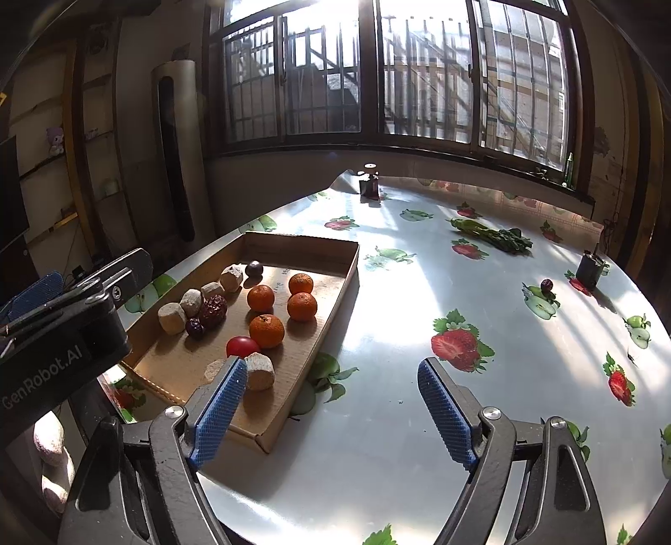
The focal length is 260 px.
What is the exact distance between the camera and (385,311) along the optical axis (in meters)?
0.301

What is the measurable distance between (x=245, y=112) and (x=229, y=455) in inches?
89.92

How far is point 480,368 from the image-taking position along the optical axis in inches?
8.69

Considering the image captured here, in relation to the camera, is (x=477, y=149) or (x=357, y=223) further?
(x=477, y=149)

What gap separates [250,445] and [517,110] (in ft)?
5.502

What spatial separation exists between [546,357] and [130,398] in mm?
456

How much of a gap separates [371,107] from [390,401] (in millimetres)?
1583

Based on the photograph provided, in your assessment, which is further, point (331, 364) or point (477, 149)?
point (477, 149)

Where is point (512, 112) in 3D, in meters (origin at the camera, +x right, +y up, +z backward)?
(0.981, 0.957, -0.880)

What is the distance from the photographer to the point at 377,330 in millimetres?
276

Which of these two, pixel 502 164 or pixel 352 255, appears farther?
pixel 502 164

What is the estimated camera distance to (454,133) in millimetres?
1136

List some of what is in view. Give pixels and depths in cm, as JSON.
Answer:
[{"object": "table", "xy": [420, 461], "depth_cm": 15.4}]

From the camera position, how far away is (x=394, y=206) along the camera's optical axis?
0.638 m

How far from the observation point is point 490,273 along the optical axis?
1.190ft

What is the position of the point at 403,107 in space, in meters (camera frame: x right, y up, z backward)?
(0.418, 1.059, -1.177)

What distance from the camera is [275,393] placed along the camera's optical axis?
8.24 inches

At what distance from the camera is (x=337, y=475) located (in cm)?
15.1
